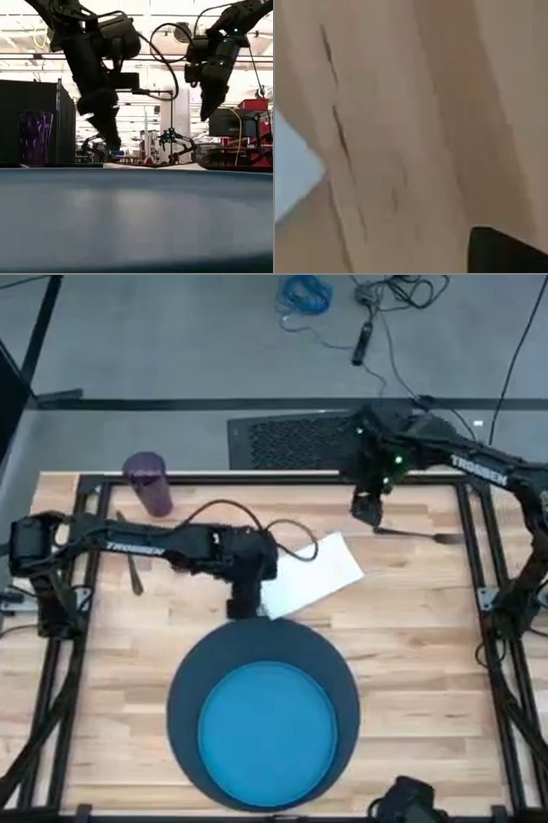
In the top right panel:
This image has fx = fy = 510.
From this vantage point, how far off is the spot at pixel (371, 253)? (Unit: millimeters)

241 mm

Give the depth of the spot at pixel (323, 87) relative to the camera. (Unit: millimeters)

242 mm

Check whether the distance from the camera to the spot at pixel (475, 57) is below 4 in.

nope

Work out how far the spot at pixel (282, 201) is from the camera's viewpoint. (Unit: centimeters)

23.6 cm

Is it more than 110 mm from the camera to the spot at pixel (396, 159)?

yep

